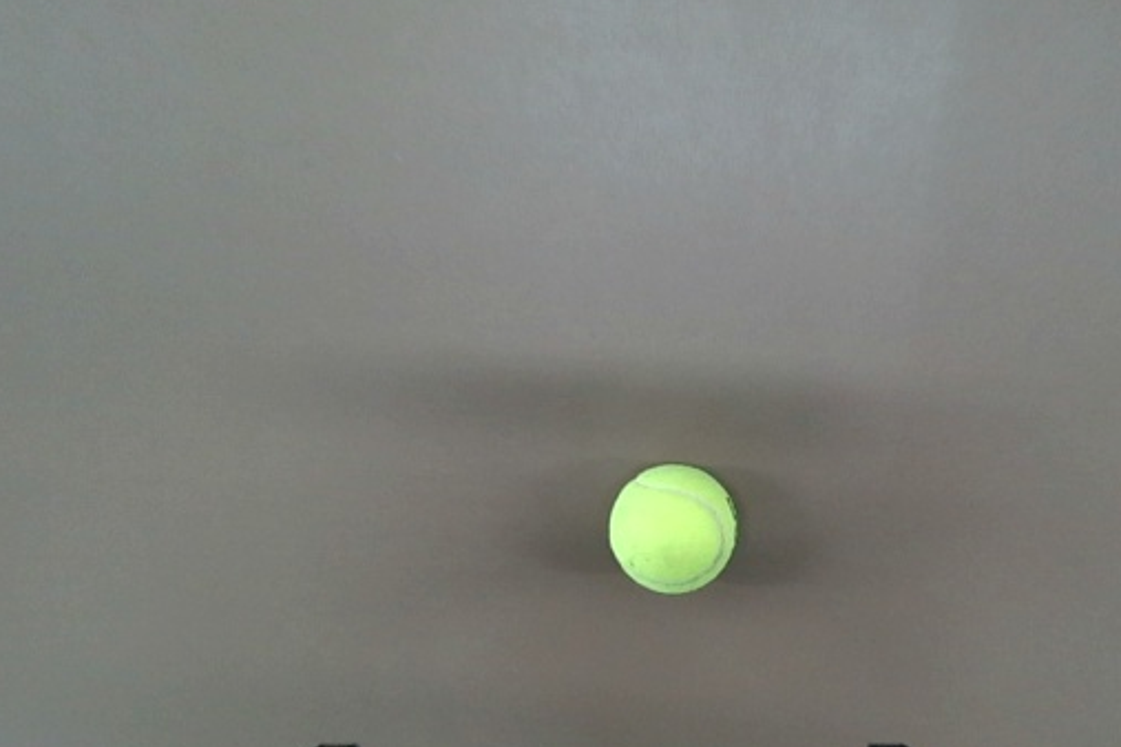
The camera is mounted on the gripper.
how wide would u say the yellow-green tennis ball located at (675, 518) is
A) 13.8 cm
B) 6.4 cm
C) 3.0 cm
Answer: B
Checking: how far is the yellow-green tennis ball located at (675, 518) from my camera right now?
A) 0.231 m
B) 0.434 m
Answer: B
